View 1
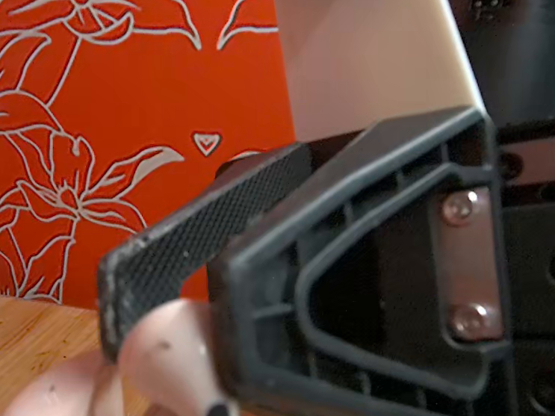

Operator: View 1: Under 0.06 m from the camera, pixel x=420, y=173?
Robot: no
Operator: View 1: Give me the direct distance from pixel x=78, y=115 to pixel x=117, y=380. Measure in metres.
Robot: 0.793
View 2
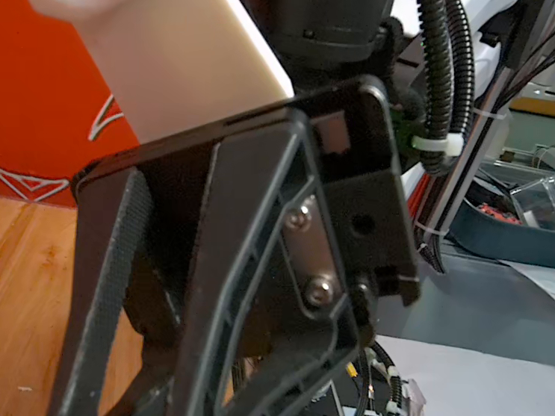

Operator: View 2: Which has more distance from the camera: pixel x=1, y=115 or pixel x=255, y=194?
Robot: pixel x=1, y=115
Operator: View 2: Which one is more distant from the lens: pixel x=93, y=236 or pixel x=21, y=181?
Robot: pixel x=21, y=181
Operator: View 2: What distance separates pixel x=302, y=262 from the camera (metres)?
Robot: 0.134
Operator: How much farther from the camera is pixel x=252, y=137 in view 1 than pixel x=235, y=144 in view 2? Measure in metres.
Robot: 0.635
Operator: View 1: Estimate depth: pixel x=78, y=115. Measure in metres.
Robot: 0.794
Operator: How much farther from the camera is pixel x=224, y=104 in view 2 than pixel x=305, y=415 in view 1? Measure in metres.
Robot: 0.066
